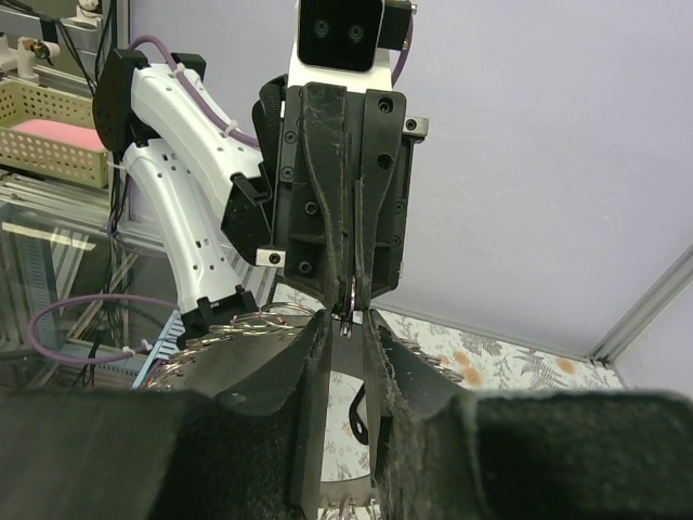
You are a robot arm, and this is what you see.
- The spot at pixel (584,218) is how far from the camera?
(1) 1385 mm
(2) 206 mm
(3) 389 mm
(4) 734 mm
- 4
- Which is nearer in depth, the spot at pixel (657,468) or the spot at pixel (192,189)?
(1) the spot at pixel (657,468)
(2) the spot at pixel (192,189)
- 1
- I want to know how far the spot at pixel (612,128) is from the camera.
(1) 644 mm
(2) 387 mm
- 1
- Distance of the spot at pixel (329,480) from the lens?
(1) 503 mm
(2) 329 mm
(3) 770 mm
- 1
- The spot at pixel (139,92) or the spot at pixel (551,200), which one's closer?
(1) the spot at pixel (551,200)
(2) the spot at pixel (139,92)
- 2
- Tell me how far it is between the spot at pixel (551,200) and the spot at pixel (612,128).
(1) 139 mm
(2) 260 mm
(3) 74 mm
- 1
